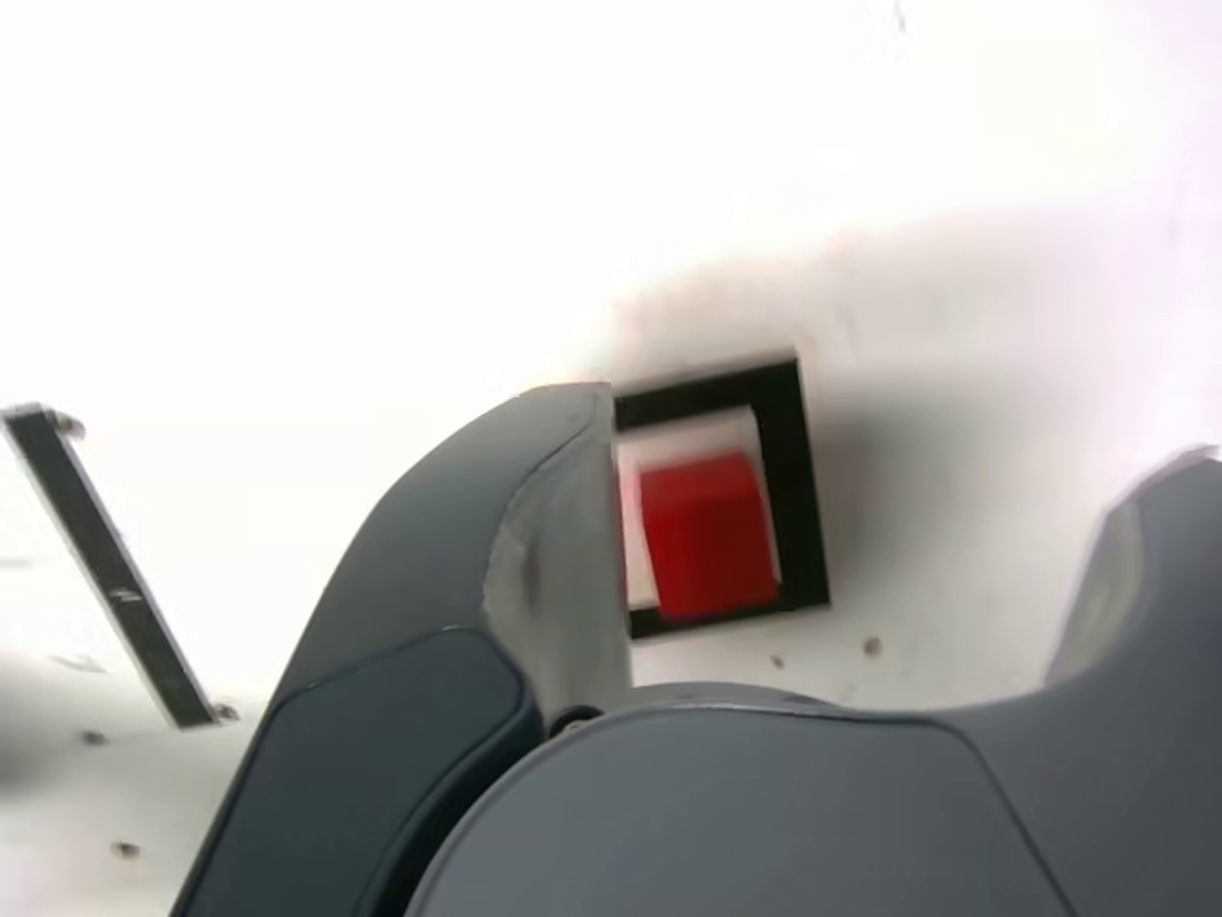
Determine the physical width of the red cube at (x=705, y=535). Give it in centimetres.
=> 4.0
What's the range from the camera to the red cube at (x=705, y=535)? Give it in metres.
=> 0.251
